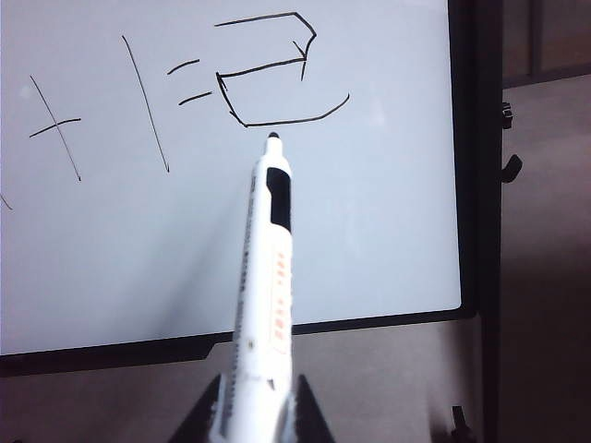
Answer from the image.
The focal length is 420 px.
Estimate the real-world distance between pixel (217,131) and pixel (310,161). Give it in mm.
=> 93
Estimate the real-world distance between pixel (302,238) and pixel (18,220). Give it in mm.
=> 319
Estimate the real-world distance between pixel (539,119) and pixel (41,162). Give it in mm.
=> 2735
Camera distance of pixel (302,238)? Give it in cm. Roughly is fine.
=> 46
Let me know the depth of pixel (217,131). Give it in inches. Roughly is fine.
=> 16
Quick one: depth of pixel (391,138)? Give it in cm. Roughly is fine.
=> 39
